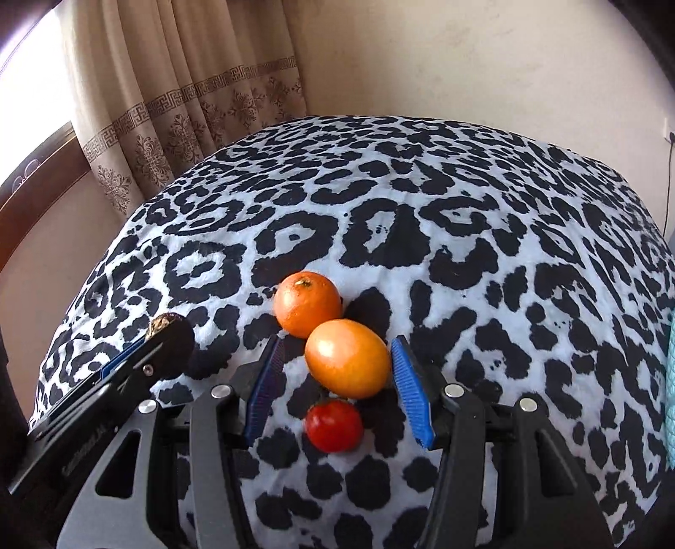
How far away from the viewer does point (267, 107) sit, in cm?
87.2 cm

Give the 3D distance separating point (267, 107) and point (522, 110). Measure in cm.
95.5 cm

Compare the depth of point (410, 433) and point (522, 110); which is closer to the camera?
Point (410, 433)

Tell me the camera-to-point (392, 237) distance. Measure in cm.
19.0 cm

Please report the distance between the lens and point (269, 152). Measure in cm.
34.7 cm

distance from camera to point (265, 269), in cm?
19.4 cm

